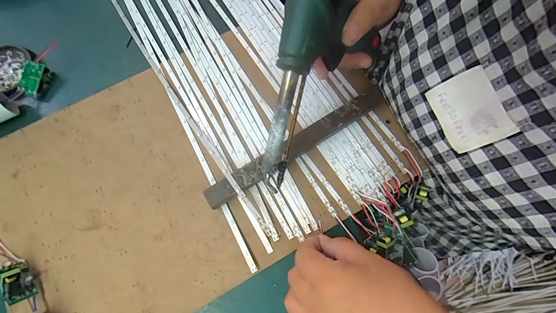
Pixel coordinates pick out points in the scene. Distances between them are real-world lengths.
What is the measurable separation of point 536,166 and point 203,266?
0.276 meters

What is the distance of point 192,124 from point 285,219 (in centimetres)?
14.2

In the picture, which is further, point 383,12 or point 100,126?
point 100,126

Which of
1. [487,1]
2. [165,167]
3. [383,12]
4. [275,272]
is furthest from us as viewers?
[165,167]

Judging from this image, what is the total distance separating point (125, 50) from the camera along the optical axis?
0.304 m

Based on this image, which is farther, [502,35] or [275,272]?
[275,272]

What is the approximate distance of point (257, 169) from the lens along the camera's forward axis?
0.248 metres

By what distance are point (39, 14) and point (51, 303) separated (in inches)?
14.92

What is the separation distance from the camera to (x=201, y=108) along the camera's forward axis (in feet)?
0.932

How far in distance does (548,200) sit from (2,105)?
1.608 ft

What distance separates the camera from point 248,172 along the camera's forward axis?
0.247m

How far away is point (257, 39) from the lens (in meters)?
0.303

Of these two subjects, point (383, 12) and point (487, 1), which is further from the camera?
point (383, 12)

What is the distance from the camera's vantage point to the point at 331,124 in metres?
0.261

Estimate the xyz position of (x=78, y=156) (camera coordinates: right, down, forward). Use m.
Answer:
(-0.218, 0.000, 0.268)

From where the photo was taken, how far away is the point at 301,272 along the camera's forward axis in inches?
7.82

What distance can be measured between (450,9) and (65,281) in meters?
0.407

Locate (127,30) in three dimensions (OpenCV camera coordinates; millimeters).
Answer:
(-186, -156, 303)

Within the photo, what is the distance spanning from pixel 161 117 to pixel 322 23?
7.95 inches

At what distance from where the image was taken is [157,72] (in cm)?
28.9

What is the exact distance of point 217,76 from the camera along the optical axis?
0.290 meters

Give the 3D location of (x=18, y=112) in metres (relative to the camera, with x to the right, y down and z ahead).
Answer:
(-0.293, -0.050, 0.277)

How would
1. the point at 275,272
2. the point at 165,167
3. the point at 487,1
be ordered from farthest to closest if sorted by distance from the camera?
the point at 165,167, the point at 275,272, the point at 487,1
